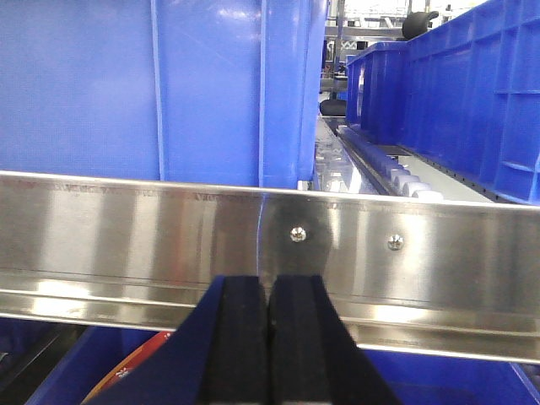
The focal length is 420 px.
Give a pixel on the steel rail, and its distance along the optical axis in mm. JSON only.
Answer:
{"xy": [422, 253], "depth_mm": 245}

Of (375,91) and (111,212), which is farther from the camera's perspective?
(375,91)

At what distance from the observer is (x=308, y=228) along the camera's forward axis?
255 mm

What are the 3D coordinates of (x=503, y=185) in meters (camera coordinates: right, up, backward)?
(0.183, -0.001, -0.313)

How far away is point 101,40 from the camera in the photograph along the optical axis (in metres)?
0.26

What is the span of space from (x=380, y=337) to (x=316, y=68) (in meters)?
0.18

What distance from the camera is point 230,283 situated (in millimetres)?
106

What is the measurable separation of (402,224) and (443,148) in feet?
0.85

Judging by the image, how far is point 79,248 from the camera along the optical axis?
0.910ft

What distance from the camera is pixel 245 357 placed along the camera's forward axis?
79mm

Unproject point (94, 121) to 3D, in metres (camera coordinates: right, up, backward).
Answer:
(-0.108, 0.042, -0.278)

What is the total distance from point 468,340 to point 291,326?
0.769 ft

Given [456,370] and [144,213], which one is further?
[456,370]

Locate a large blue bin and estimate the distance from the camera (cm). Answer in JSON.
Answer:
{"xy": [151, 85], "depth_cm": 27.0}

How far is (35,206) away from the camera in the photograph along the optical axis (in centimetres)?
27.7

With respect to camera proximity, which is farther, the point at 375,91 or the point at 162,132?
the point at 375,91

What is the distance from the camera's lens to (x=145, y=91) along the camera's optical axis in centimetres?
27.1

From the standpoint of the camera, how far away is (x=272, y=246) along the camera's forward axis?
10.15 inches

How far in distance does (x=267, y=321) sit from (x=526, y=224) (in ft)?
0.72
